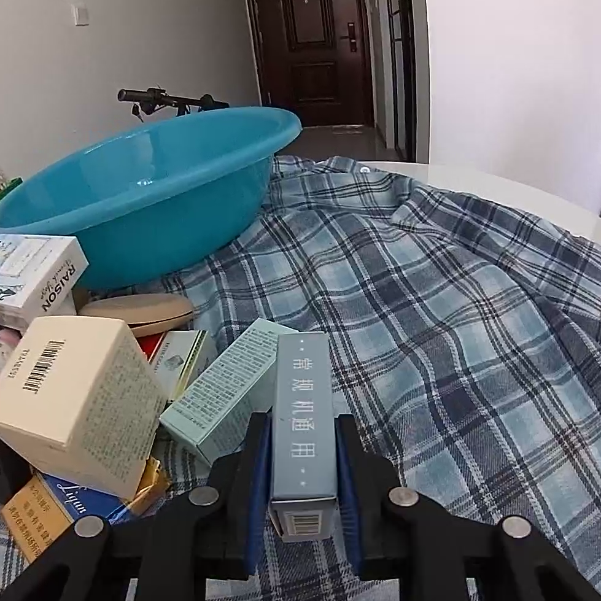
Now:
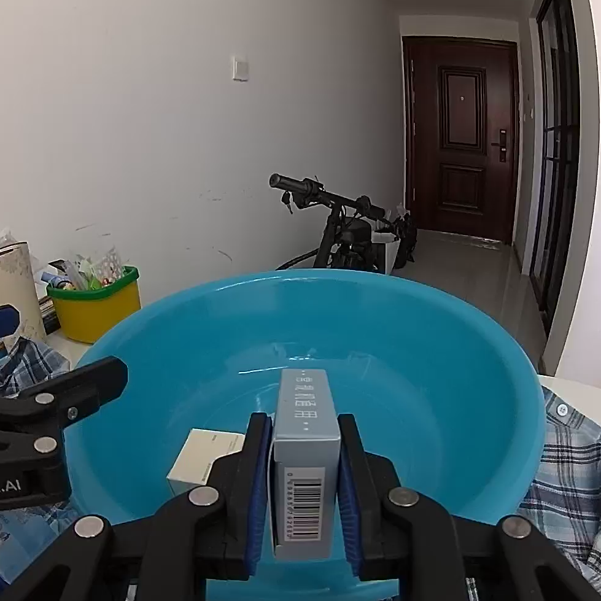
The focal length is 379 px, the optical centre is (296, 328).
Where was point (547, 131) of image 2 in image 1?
[392, 15]
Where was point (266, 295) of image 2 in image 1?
[116, 149]
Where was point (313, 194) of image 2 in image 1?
[157, 99]
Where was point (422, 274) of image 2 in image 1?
hidden
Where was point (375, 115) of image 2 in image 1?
[218, 31]
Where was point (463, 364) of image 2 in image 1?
[256, 137]
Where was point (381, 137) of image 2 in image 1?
[227, 50]
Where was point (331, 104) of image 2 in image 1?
[171, 28]
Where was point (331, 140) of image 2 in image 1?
[176, 60]
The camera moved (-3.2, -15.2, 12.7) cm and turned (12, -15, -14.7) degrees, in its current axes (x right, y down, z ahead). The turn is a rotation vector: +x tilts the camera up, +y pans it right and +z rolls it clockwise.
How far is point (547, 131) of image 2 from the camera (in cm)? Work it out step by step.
Match in image 1: (392, 15)
Lens distortion: too large to triangulate
Depth by eye ≈ 207.2 cm
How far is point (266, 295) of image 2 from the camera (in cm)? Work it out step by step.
Match in image 1: (116, 149)
Lens distortion: too large to triangulate
Depth by eye ≈ 40.1 cm
